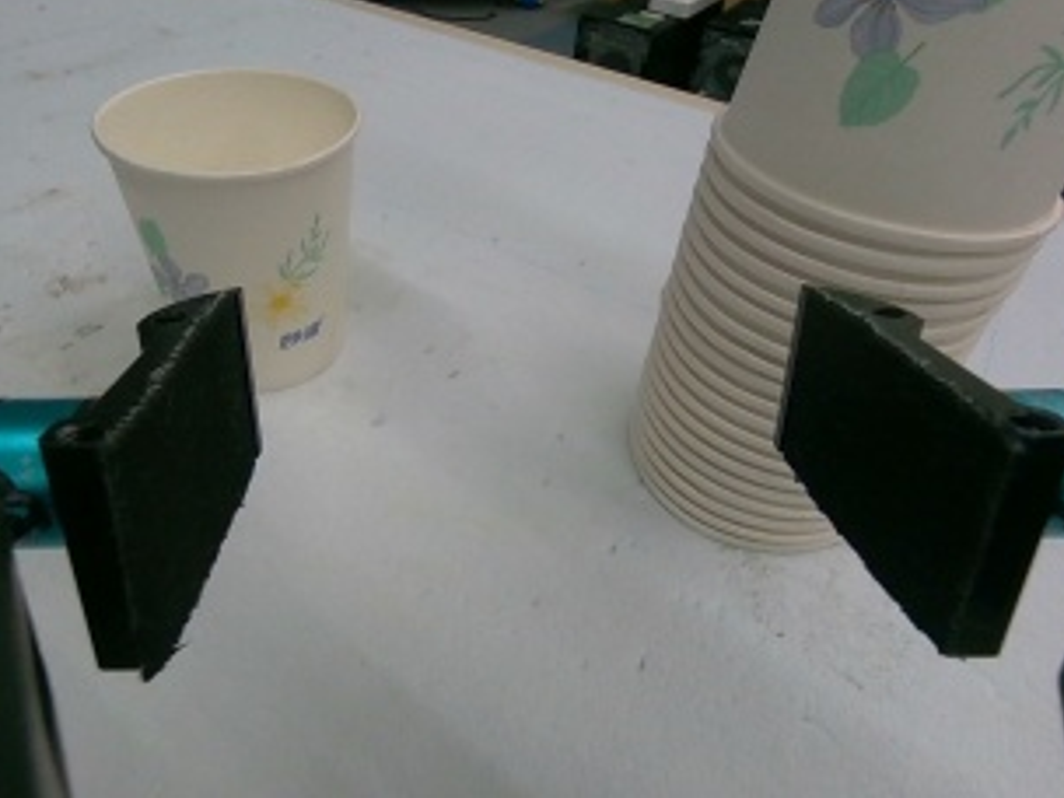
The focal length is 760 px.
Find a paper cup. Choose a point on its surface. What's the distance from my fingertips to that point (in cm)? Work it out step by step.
Where the fingertips would meet: pixel (518, 421), depth ≈ 11.2 cm
Paper cup: pixel (229, 141), depth ≈ 23.9 cm
Forward = object depth − fingertip depth = 23.9 − 11.2 = 12.7 cm
Right of the fingertips ≈ -8.1 cm
Down from the fingertips ≈ -8.0 cm
Total distance = √(forward² + right² + down²) = √(12.7² + (-8.1)² + (-8.0)²) = 17.1 cm
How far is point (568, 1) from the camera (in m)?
2.847
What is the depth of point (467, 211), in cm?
33.4
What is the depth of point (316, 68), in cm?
45.9
